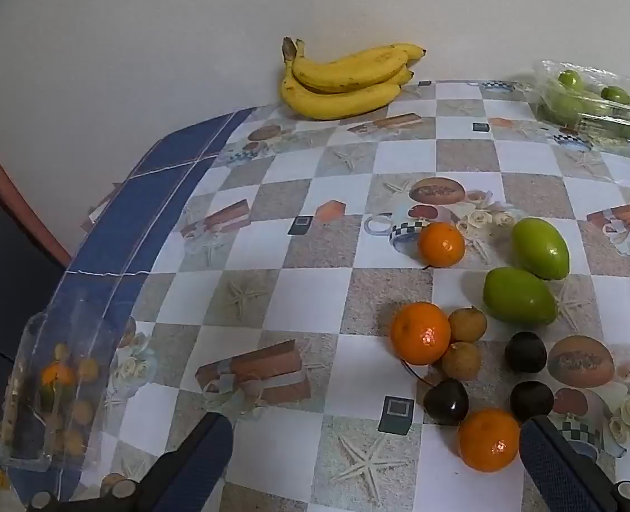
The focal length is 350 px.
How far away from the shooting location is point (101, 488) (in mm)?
226

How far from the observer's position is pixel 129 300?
36.8 cm

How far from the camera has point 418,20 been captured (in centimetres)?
42.3

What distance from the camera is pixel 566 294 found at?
0.210m

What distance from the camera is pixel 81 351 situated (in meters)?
0.335

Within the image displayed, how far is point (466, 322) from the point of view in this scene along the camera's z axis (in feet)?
0.665

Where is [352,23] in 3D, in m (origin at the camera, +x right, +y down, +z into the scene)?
(0.039, -0.371, 0.456)

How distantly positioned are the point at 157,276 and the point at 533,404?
0.384 meters

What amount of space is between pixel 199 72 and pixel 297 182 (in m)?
0.389

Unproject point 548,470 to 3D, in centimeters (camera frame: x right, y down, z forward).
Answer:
(6.2, 5.7, 6.4)

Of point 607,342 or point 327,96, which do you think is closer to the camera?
point 607,342

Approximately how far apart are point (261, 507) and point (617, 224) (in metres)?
0.381

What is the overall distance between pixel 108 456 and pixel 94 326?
0.173 metres

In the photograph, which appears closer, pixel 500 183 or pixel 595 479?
pixel 595 479

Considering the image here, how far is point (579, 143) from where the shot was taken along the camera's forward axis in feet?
1.015

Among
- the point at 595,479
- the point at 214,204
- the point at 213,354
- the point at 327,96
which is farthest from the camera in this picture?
the point at 327,96

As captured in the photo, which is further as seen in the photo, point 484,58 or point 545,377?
point 484,58

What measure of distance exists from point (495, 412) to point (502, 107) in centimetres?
40.7

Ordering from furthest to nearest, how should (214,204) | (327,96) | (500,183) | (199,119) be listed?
(199,119)
(327,96)
(214,204)
(500,183)

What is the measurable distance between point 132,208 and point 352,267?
42.1cm

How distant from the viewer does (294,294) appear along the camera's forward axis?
0.952ft

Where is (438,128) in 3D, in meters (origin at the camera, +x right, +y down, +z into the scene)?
(0.144, -0.161, 0.386)

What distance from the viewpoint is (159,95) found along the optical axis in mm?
625
